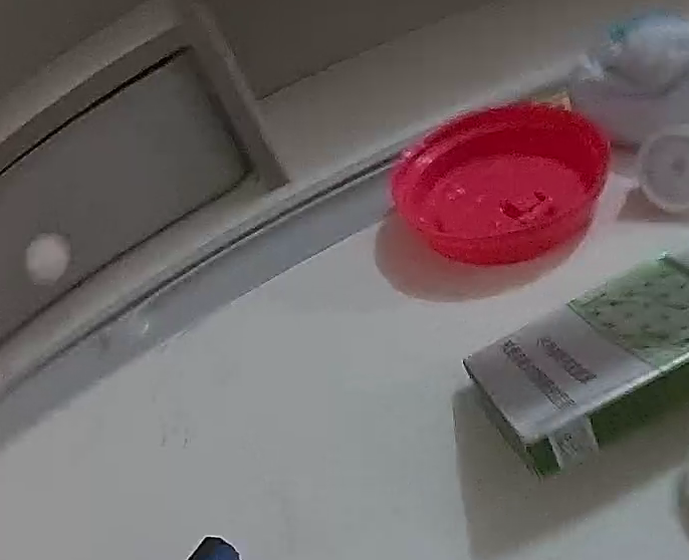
Please tell me the depth of the point at (x=6, y=534) as seen from the camera. [meters] Round it. Return JSON. Answer: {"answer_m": 0.22}
Tell me the distance between the camera and the point at (x=414, y=50). [meters] Round it. Return JSON. Answer: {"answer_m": 0.40}
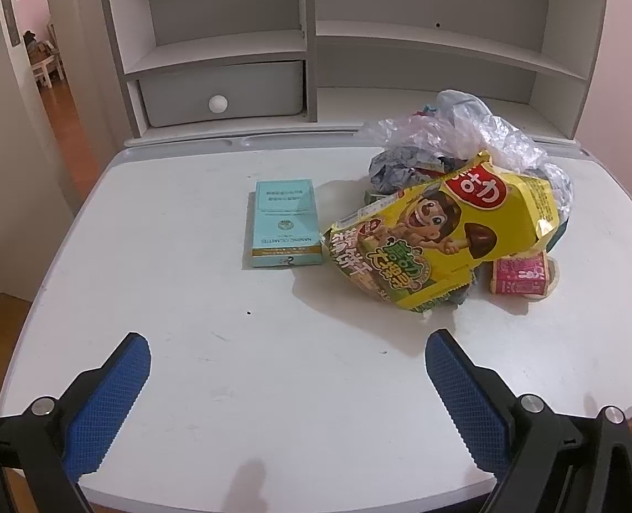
Please tell me the depth of the point at (x=276, y=294) as seen from the camera. [meters] Round it. Return JSON. Answer: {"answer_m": 0.25}
Tell me the distance between the camera and the point at (x=256, y=167). [meters] Round it. Return JSON. Answer: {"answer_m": 0.36}
